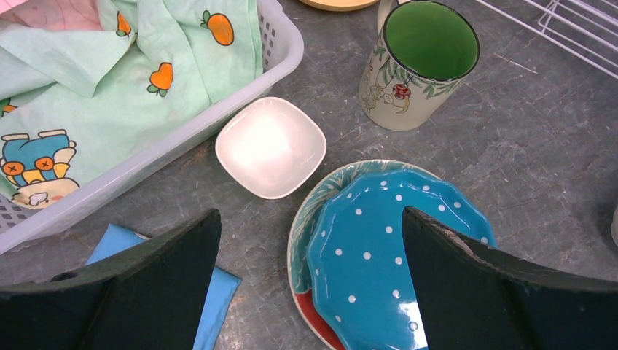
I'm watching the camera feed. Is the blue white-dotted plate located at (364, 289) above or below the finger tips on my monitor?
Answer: Below.
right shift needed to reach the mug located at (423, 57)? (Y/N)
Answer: Y.
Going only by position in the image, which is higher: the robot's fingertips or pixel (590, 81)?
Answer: Pixel (590, 81).
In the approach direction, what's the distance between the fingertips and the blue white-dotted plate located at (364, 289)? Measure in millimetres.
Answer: 30
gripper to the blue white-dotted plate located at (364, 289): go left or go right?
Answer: right
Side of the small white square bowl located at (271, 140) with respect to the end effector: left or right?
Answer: left
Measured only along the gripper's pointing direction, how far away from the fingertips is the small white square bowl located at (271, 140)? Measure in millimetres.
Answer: 178
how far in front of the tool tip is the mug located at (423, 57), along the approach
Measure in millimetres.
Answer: 272
